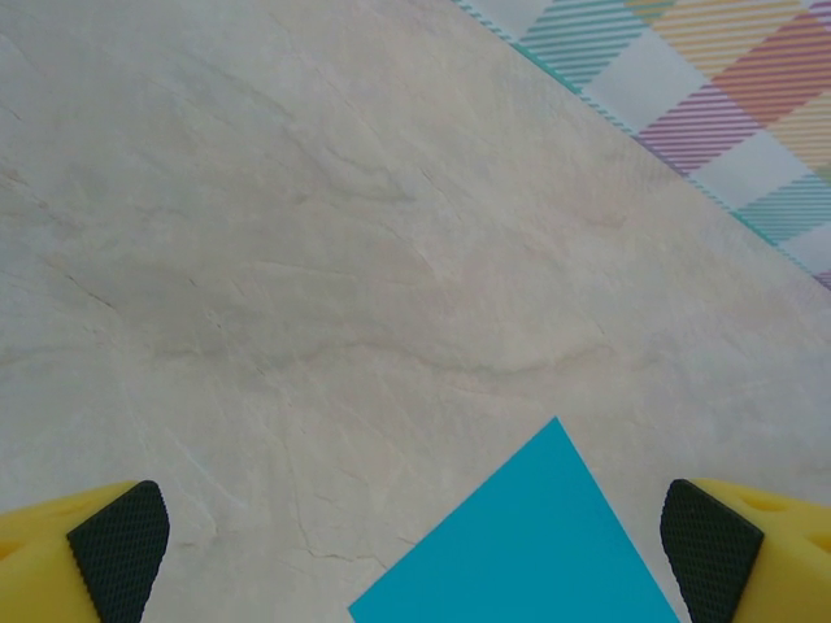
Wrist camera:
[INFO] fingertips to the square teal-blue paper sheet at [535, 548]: 10.4in
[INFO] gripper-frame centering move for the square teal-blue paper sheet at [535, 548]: right 3.1in; down 7.9in
